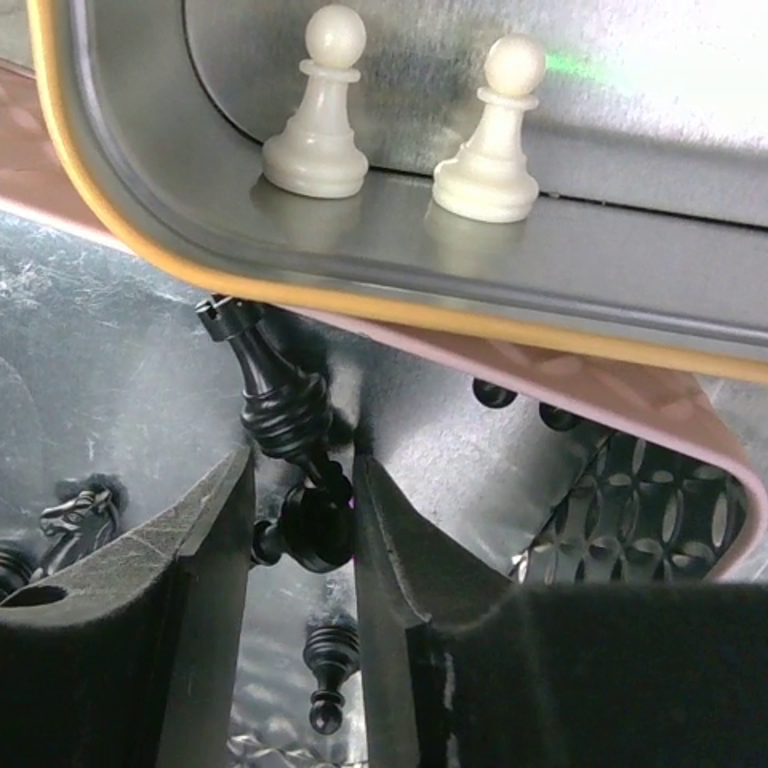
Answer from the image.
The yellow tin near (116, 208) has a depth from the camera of 6.9 cm.
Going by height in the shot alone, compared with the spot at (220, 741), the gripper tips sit higher.
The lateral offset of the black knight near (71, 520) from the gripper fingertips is 5.3 cm to the left.
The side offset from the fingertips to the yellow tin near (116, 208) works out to 1.5 cm to the left.
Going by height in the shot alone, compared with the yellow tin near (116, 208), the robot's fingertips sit lower.
